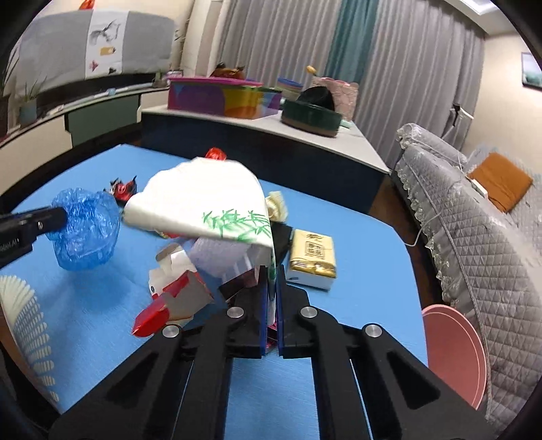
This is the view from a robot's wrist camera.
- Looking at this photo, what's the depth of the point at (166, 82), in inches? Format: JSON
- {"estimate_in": 50.2}
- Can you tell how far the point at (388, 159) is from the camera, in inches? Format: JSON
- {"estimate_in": 75.5}
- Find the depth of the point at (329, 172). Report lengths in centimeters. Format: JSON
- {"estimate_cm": 36.4}
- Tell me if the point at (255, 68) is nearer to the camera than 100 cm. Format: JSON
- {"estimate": false}
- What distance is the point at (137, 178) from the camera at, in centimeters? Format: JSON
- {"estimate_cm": 32.8}
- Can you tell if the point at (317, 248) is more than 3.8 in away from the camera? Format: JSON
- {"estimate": true}
